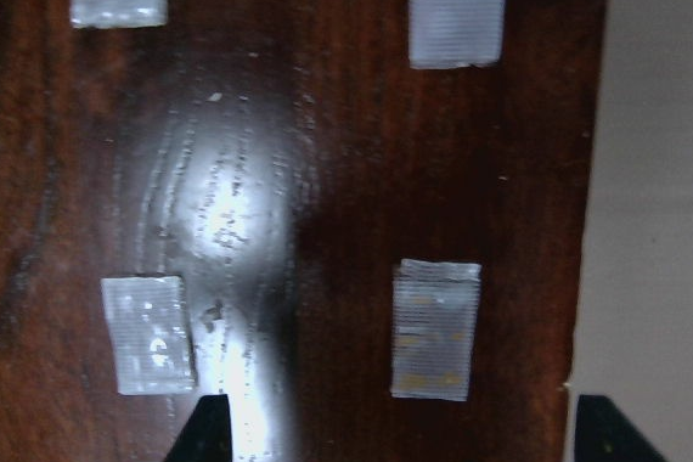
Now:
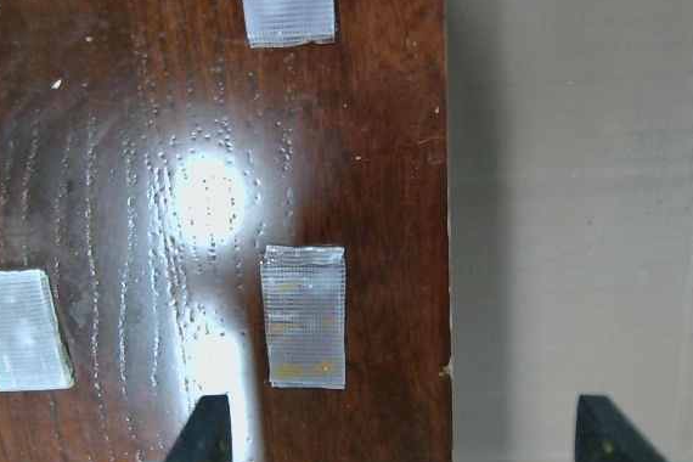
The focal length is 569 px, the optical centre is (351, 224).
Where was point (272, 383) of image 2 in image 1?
[393, 394]
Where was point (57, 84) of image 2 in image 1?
[215, 97]
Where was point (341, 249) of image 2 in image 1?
[477, 266]
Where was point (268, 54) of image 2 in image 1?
[426, 75]
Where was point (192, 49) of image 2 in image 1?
[352, 68]
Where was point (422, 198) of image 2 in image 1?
[559, 221]
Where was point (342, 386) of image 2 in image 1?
[463, 398]
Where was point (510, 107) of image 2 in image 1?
hidden
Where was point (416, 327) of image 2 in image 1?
[540, 344]
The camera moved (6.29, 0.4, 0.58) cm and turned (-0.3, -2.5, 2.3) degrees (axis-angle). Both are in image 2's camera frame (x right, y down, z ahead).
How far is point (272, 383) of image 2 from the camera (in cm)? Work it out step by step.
Match in image 1: (393, 394)
Lens distortion: small
Without the rotation = (393, 394) rotated by (0.3, 2.5, -2.3) degrees = (425, 389)
Disparity in x = 425 - 272 = 153 px
Pixels from centre = 425 - 351 = 74 px
Depth = (focal length · move right - pixels from centre · move ahead) / disparity = (569 · 6.29 - 74 · 0.58) / 153 = (3579.01 - 42.92) / 153 = 3536.09 / 153 = 23.1 cm
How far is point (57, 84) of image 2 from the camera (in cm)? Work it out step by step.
Match in image 1: (215, 97)
Lens distortion: small
Without the rotation = (215, 97) rotated by (0.3, 2.5, -2.3) degrees = (236, 100)
Disparity in x = 236 - 57 = 179 px
Pixels from centre = 236 - 351 = -115 px
Depth = (focal length · move right - pixels from centre · move ahead) / disparity = (569 · 6.29 - (-115) · 0.58) / 179 = (3579.01 - (-66.7)) / 179 = 3645.71 / 179 = 20.4 cm
